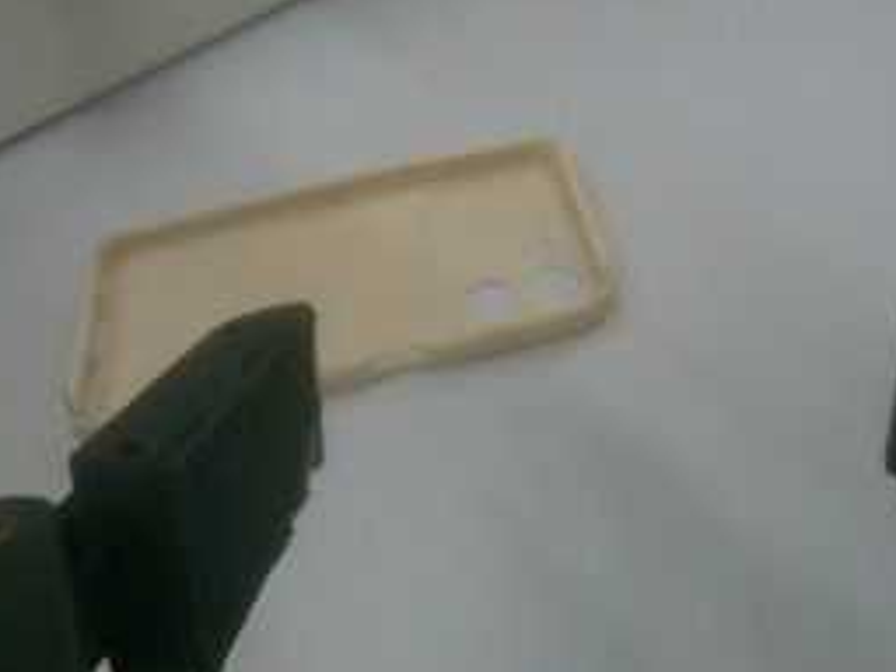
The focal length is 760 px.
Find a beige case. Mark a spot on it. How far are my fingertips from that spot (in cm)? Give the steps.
Where the fingertips would meet: at (594, 337), depth ~ 11.2 cm
Beige case: at (446, 260), depth ~ 25.3 cm
Forward = object depth - fingertip depth = 25.3 - 11.2 = 14.1 cm
Right of the fingertips ~ -3.8 cm
Down from the fingertips ~ -1.7 cm
Distance = sqrt(forward**2 + right**2 + down**2) = sqrt(14.1**2 + (-3.8)**2 + (-1.7)**2) = 14.7 cm
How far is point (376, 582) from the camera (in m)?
0.190
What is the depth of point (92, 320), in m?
0.248
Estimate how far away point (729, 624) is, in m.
0.177
